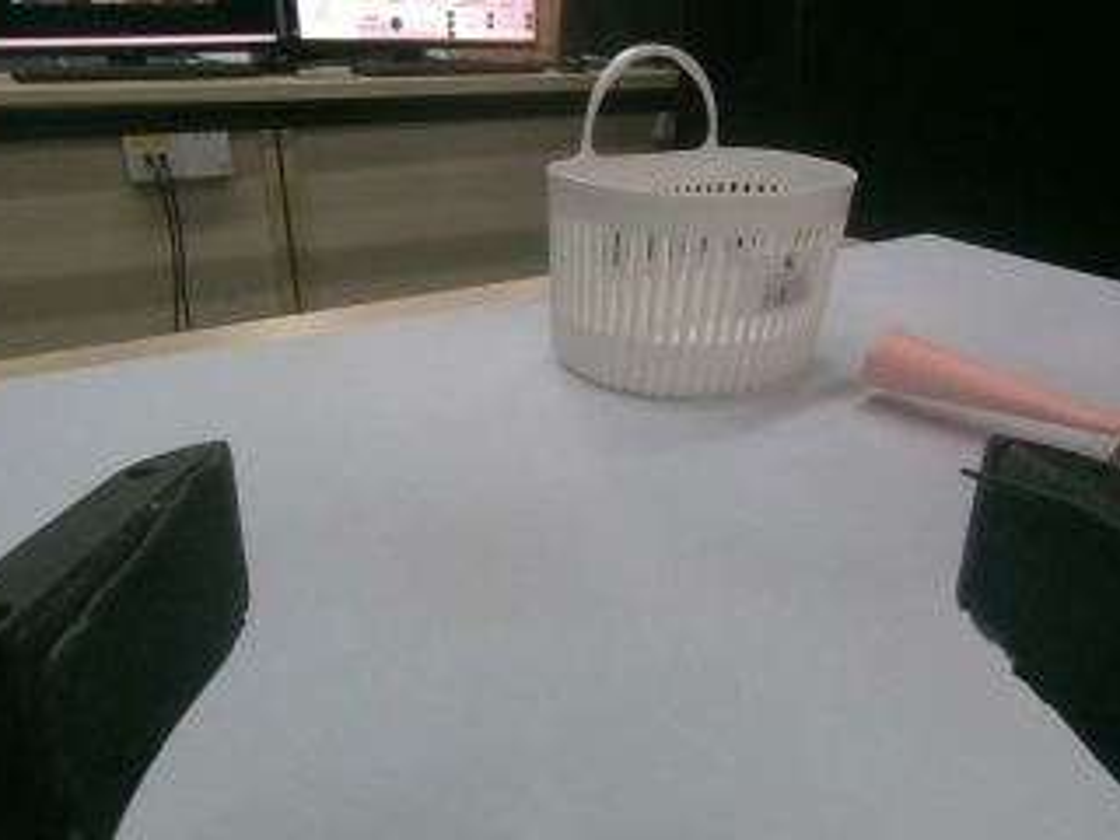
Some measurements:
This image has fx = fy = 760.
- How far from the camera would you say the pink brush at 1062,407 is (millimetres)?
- I'd say 314 mm.
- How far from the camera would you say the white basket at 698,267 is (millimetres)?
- I'd say 336 mm.
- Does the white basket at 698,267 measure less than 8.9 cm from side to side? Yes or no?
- no
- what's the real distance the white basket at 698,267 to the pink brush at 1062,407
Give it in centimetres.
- It's about 16.1 cm.
